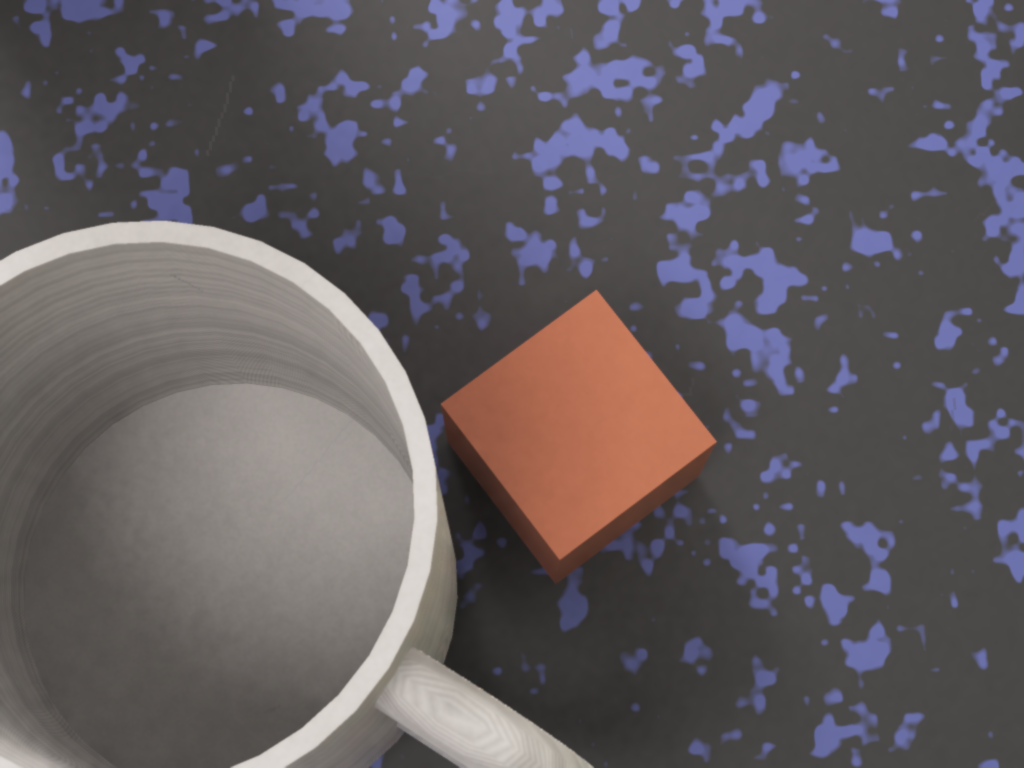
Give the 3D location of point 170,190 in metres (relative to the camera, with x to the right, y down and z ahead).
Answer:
(-0.064, -0.036, 0.365)

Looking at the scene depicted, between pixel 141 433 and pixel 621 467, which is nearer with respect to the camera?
pixel 621 467

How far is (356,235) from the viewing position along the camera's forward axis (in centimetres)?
36.3

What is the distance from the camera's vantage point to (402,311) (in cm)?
36.0

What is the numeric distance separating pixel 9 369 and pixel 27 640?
67mm

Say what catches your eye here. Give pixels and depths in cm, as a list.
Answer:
- cube (576, 436): 32.2 cm

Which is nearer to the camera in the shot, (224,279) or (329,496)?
(224,279)

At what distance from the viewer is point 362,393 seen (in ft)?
1.027

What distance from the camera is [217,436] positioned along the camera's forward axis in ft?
1.151

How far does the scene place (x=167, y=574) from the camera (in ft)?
1.133

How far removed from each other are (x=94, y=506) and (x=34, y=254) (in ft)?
0.296

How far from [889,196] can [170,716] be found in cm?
16.1

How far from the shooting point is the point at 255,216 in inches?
14.33

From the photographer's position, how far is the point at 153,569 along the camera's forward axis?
1.133ft

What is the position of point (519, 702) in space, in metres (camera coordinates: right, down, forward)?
(0.001, 0.056, 0.344)

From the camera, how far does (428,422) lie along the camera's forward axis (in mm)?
355

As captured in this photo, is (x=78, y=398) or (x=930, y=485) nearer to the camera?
(x=78, y=398)

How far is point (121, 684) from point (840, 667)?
126 millimetres
